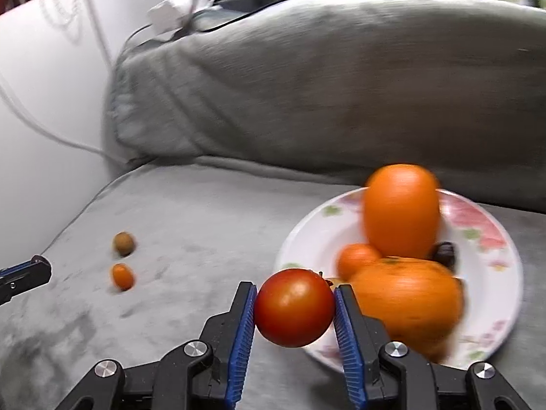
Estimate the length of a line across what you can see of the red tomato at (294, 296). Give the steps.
True size ≈ 3.1 cm
Edges: (294, 268), (294, 347)
Size in the image = 347 − 268 = 79 px
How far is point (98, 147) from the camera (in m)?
0.452
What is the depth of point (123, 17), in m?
0.405
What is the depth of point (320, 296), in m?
0.111
